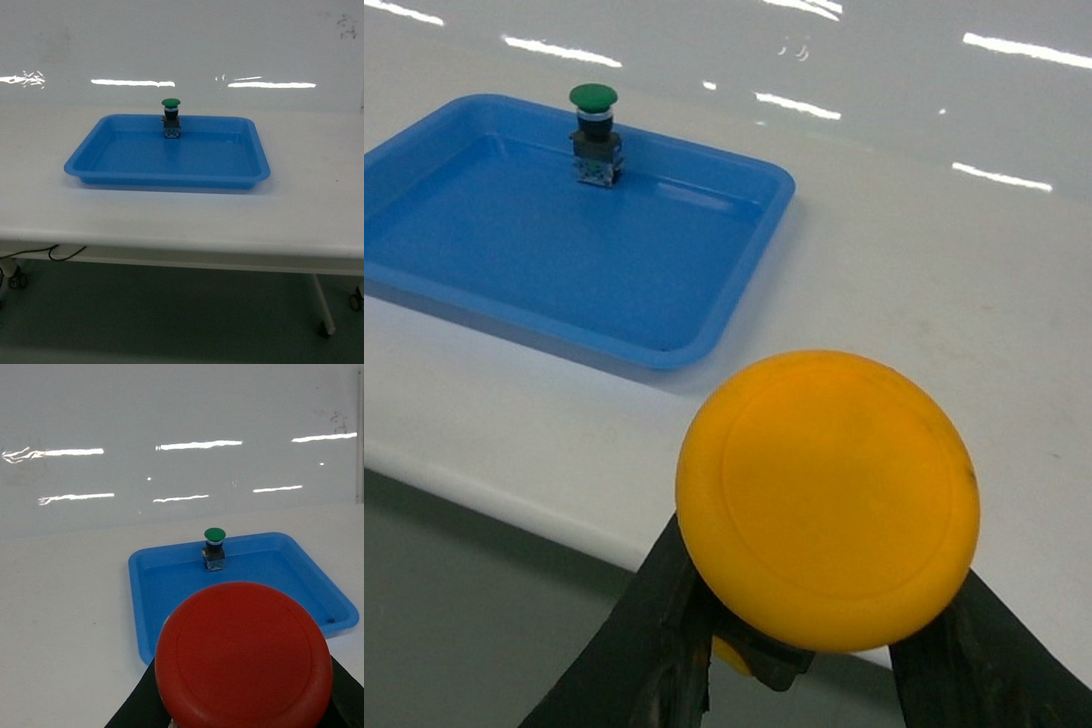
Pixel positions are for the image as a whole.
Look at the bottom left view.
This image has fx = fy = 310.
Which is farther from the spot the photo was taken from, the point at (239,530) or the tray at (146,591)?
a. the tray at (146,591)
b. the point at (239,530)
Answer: b.
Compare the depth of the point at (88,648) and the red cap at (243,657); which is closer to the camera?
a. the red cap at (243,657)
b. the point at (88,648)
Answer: a.
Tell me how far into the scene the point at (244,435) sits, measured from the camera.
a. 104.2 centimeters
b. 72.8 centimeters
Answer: b.
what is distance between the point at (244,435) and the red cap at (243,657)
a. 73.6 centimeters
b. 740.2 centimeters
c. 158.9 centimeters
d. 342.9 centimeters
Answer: a.
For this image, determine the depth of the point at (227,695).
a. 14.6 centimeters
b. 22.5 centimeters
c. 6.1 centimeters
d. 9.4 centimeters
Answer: c.
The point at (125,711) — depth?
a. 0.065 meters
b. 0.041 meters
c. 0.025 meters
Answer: a.
